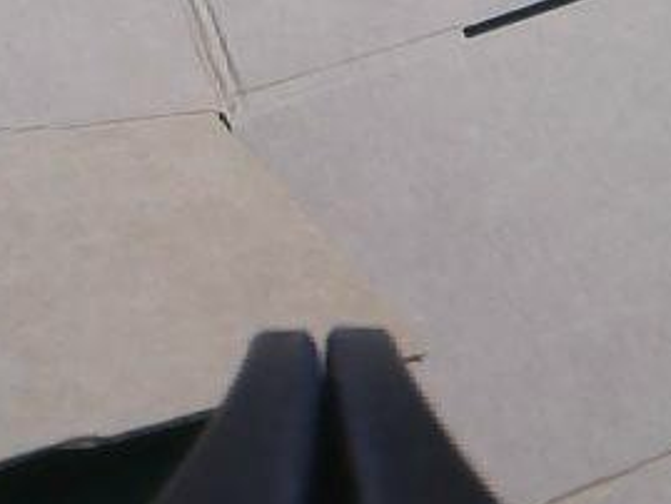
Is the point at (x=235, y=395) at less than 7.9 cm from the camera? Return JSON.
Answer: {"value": false}
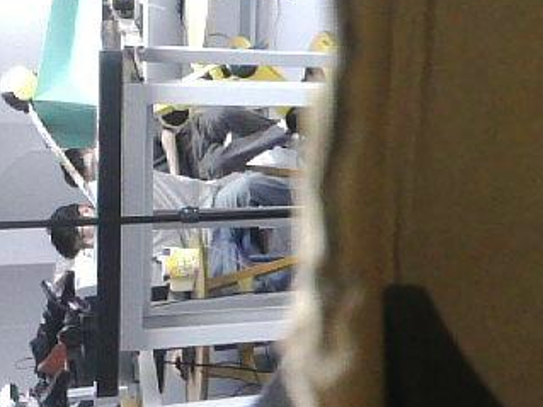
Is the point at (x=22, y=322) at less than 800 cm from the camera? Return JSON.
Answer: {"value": true}
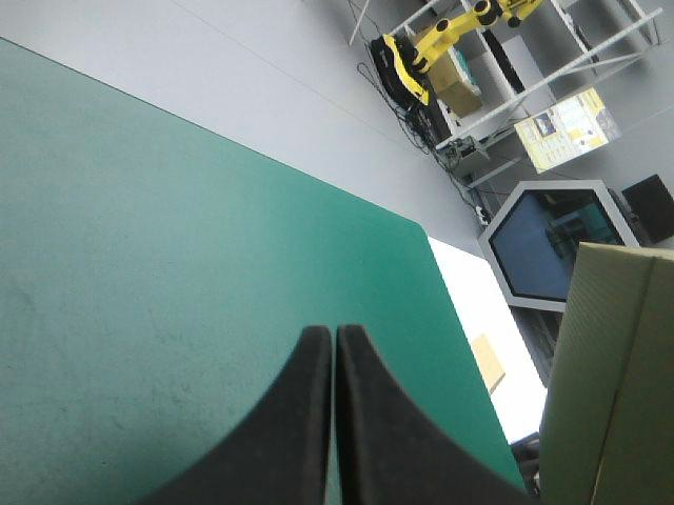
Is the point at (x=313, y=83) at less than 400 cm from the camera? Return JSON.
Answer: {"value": true}
